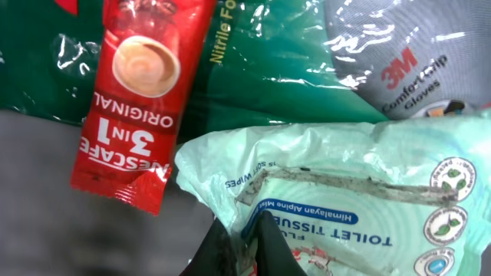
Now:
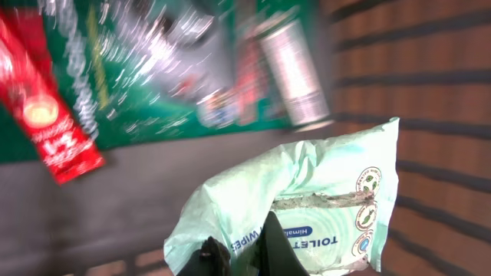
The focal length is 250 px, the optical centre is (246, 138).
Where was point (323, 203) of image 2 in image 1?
moved
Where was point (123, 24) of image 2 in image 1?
out of view
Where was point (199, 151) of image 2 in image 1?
hidden
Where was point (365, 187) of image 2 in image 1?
moved
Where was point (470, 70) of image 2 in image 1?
out of view
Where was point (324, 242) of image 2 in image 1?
moved
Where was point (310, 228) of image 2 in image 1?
moved
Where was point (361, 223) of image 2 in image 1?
moved
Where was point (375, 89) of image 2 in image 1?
out of view
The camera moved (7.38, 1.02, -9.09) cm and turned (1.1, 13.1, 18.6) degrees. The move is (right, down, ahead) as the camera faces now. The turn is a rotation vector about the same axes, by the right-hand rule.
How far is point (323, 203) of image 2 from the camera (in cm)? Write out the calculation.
Match in image 1: it moved, so can't triangulate
Depth by eye ≈ 10.2 cm
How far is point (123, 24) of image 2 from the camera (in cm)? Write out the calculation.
Match in image 1: out of view, so can't triangulate
Depth by eye ≈ 17.7 cm
